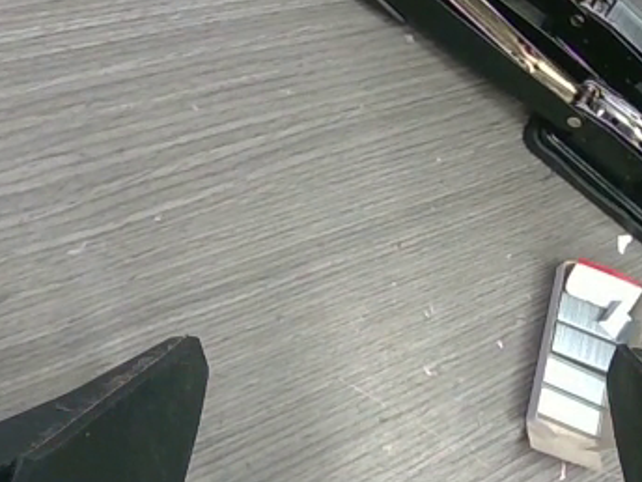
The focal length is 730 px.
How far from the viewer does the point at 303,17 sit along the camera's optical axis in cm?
29.0

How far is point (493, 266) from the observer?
29.2 centimetres

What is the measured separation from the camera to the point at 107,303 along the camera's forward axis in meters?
0.243

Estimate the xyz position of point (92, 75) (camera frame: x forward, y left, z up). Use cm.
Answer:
(25.8, 7.6, 5.5)

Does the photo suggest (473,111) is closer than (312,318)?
No

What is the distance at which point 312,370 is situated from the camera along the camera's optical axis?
0.849 ft

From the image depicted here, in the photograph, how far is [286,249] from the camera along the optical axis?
0.873 ft

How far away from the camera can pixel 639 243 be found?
1.048 ft

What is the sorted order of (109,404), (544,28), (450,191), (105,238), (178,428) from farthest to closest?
(544,28), (450,191), (105,238), (178,428), (109,404)

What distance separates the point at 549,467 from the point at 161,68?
21.0cm

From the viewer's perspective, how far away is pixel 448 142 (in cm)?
29.8

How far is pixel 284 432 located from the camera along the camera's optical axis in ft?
0.823

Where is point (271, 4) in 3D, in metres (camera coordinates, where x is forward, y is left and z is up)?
(0.286, 0.018, 0.090)

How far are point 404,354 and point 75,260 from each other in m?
0.117

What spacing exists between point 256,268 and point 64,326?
6.4 centimetres

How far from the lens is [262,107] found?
0.905 feet

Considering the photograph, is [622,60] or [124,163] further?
[622,60]

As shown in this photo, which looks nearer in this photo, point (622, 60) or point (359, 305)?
point (359, 305)

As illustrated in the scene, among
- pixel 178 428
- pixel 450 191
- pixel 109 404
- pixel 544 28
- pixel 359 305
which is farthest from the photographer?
pixel 544 28

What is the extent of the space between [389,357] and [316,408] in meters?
0.033

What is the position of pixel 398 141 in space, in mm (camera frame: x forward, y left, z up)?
(291, -31, 39)

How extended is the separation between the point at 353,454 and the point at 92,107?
148 millimetres

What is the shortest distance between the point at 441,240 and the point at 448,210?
0.013 metres
